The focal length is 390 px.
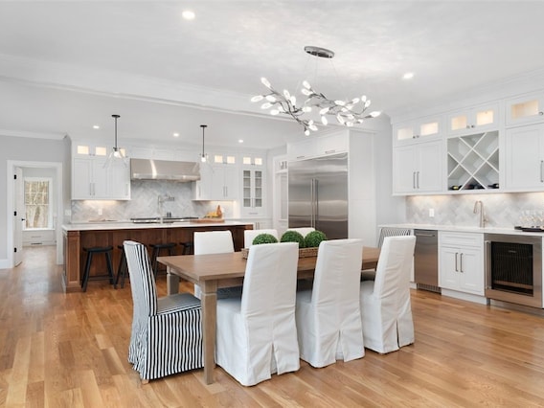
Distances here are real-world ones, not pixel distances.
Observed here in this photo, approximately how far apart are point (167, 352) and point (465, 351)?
240 centimetres

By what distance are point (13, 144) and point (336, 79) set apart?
643cm

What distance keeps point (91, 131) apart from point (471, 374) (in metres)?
6.94

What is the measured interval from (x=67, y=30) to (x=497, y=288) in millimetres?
5090

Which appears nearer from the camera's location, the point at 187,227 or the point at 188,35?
the point at 188,35

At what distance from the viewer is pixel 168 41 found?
3366mm

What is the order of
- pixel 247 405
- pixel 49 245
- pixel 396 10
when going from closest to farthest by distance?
1. pixel 247 405
2. pixel 396 10
3. pixel 49 245

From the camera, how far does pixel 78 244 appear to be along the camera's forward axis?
18.0ft

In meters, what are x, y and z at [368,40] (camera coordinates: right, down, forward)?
(0.83, -1.41, 3.36)

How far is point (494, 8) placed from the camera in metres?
2.85

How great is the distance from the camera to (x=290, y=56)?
368 cm

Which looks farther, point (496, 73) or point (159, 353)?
point (496, 73)

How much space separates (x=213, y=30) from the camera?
3155 mm

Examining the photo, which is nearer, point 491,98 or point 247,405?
point 247,405

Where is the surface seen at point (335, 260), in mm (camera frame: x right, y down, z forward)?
(480, 422, 2925)

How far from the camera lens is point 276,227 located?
29.1 feet

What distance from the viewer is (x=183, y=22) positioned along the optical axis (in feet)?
9.94

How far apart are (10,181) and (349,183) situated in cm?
630

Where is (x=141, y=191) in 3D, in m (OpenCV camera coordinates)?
(-2.84, -0.28, 8.48)

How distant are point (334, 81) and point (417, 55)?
1010 mm

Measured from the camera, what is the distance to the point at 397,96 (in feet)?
16.6

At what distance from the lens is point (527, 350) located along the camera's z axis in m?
3.22

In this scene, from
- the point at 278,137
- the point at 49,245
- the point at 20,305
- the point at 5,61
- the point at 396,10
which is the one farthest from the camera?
the point at 49,245
